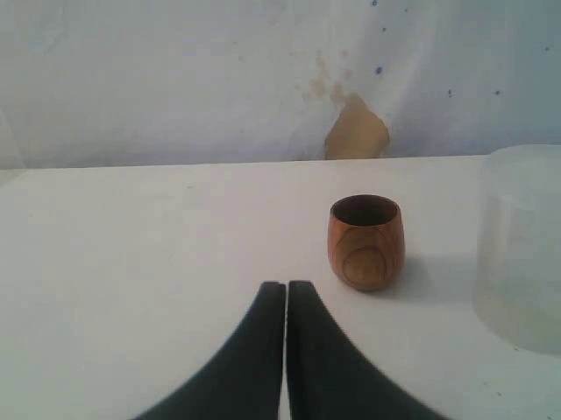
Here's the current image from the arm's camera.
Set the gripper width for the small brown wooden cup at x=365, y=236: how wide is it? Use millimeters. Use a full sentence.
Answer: The width of the small brown wooden cup at x=365, y=236 is 71 millimeters.
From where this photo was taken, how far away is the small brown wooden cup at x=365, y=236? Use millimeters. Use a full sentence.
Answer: In camera coordinates, the small brown wooden cup at x=365, y=236 has a depth of 388 millimeters.
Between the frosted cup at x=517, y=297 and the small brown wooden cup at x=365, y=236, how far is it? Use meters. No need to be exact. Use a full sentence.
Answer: The vector from the small brown wooden cup at x=365, y=236 to the frosted cup at x=517, y=297 has a length of 0.15 meters.
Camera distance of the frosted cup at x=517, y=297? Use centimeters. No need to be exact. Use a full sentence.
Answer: The depth of the frosted cup at x=517, y=297 is 39 centimeters.
